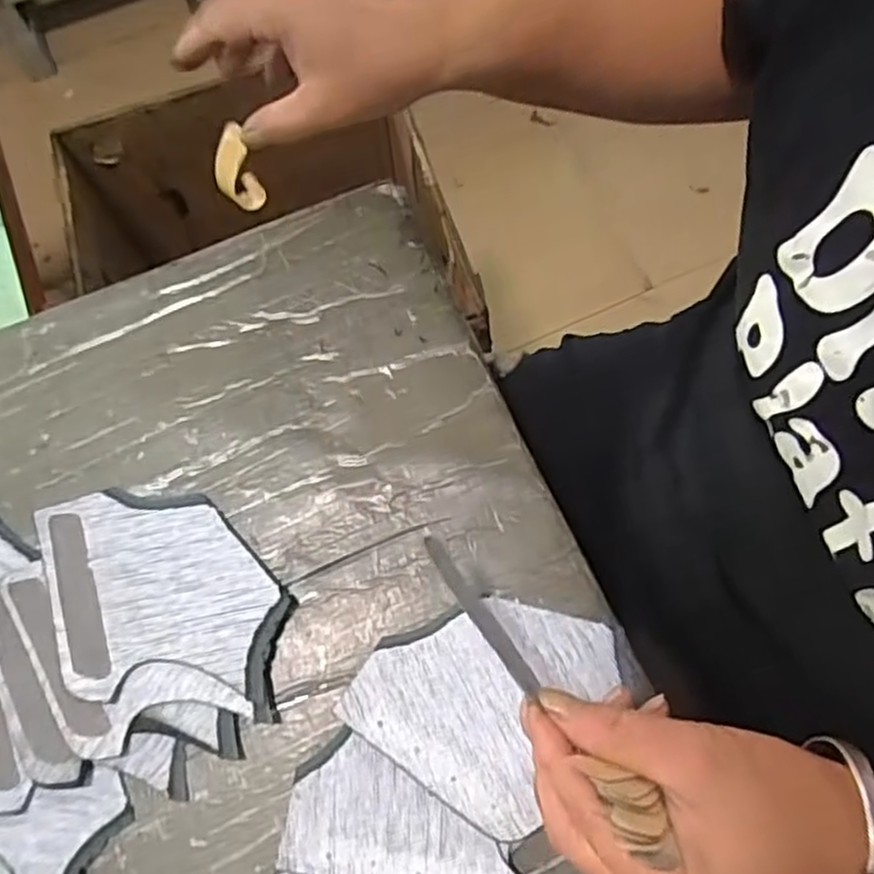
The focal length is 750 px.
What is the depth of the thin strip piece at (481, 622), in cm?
30.7
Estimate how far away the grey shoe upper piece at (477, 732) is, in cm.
35.5
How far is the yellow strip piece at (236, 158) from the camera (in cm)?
46.0
